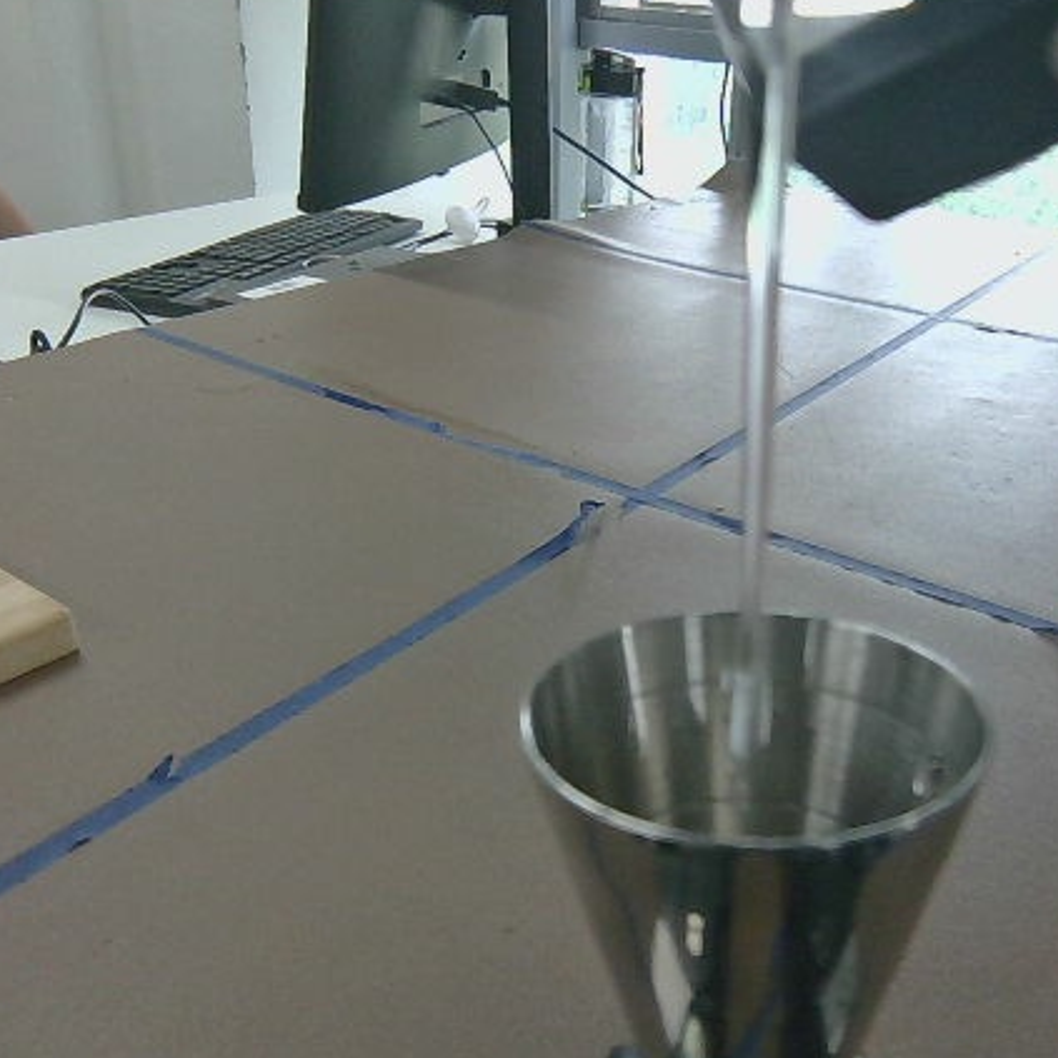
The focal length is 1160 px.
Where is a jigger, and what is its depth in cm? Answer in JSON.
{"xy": [756, 821], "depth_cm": 14.6}
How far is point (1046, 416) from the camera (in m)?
0.693
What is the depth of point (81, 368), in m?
0.690
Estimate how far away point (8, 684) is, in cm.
40.1
